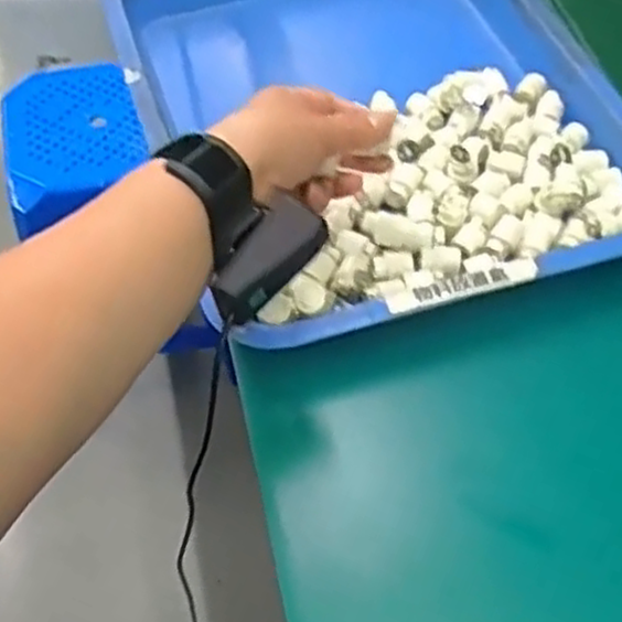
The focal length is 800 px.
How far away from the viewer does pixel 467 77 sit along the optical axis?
0.668m

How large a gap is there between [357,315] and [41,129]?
828 millimetres

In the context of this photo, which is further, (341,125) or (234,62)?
(234,62)

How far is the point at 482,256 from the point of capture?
55.3 cm

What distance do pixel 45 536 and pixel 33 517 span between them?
35 mm

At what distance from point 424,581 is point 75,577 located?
32.80 inches

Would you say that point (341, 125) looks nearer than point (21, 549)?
Yes

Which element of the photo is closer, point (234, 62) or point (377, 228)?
point (377, 228)

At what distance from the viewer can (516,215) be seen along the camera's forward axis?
576 millimetres

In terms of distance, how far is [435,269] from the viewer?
21.67 inches

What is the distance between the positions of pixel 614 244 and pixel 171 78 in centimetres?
39.8

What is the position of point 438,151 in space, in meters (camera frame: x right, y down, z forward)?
(0.093, -0.113, 0.614)

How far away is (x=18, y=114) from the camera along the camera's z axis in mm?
1169

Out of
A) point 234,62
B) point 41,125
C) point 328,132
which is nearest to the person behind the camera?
point 328,132

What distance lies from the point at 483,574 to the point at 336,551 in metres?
0.097

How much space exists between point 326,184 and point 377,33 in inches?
13.00

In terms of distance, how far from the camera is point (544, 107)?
2.141 ft

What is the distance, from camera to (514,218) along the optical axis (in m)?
0.574

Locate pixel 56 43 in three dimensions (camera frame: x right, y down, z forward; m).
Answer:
(-0.440, -0.449, 1.493)

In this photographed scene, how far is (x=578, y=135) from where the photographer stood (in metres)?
0.632

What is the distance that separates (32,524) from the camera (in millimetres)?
1207

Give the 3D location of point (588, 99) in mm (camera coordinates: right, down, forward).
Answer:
(209, -154, 638)

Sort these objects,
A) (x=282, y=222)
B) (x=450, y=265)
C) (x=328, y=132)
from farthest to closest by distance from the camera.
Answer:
(x=450, y=265) → (x=328, y=132) → (x=282, y=222)
